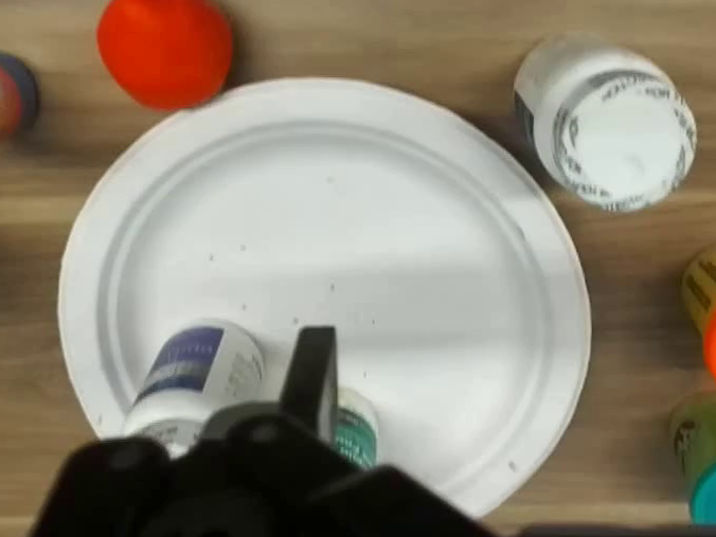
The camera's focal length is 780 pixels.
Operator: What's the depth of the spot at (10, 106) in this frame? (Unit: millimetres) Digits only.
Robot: 290
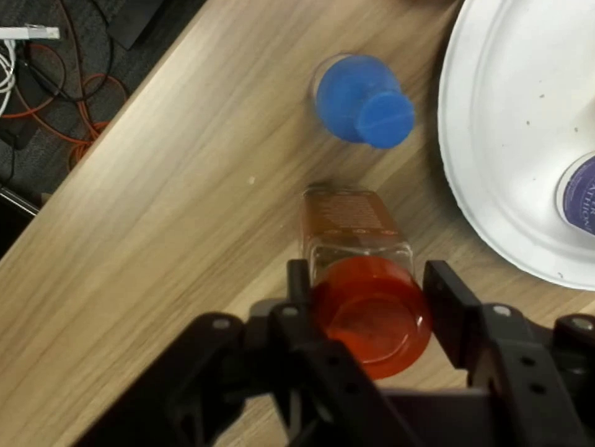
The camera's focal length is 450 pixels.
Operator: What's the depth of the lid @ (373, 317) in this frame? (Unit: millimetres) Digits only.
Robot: 156
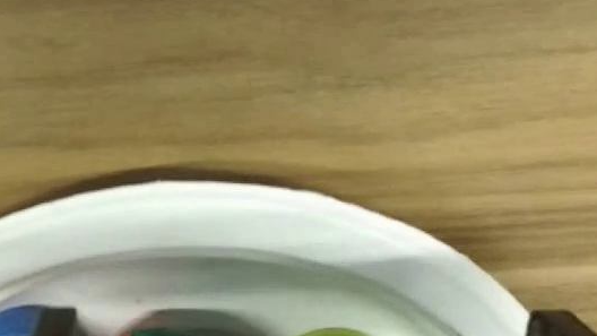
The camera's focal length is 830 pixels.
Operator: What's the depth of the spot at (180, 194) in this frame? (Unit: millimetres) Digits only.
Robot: 185
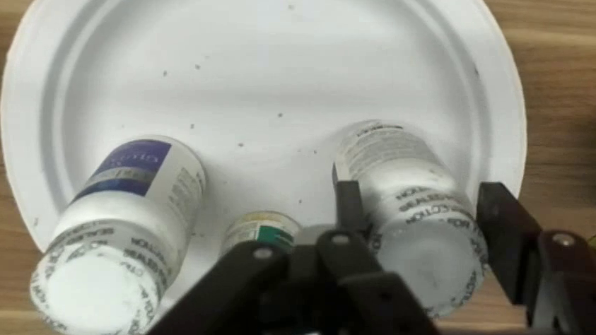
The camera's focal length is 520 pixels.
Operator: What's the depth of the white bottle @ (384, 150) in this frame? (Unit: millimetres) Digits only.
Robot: 192
